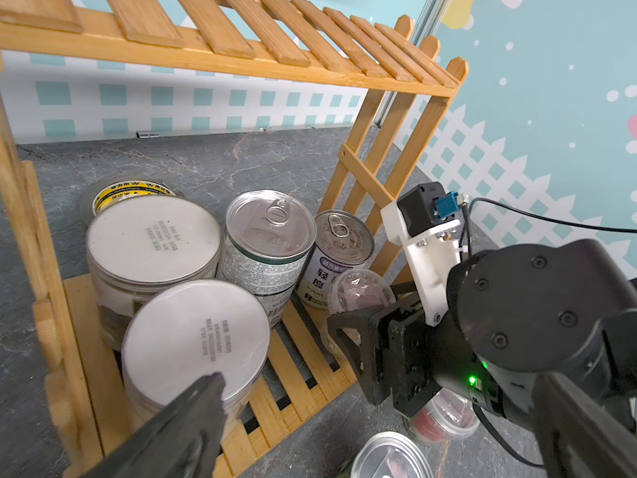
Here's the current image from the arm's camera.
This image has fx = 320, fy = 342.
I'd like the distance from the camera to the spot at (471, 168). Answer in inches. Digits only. 28.1
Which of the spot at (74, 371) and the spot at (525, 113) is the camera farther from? spot at (525, 113)
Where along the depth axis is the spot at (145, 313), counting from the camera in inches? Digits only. 8.9
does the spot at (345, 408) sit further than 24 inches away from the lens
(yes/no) no
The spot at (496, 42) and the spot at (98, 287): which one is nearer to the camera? spot at (98, 287)
